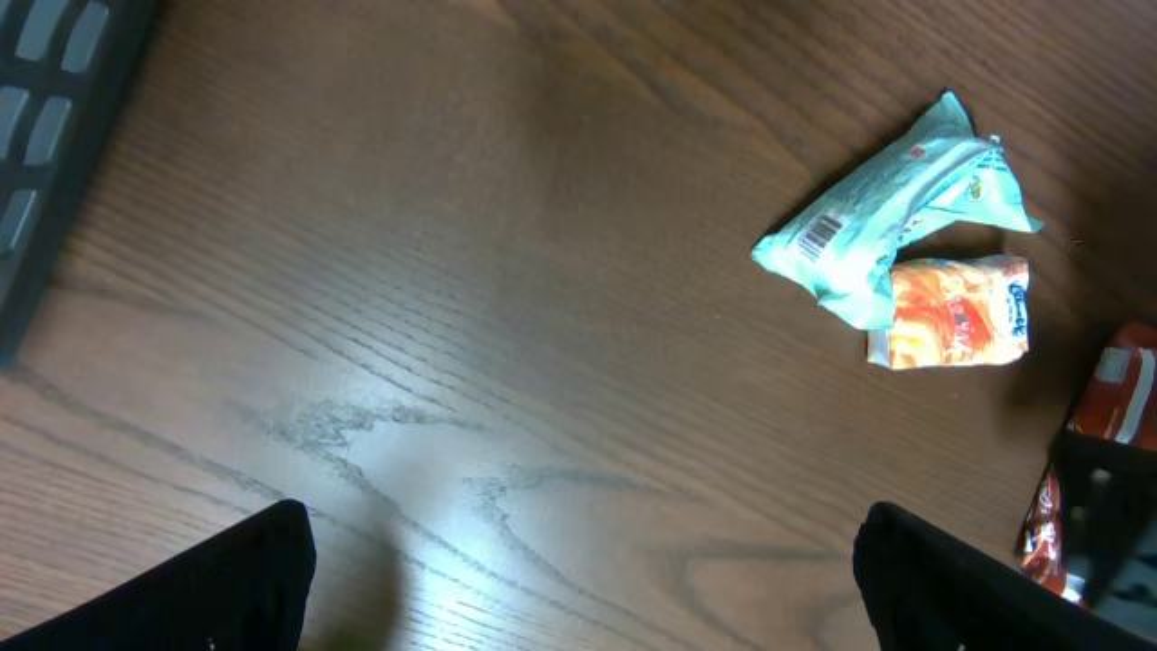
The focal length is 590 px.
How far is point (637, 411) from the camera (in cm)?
31.0
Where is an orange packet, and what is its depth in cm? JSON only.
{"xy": [962, 299], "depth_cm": 29.0}
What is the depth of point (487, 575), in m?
0.316
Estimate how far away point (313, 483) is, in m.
0.296
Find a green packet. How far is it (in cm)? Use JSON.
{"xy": [937, 181], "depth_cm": 26.1}
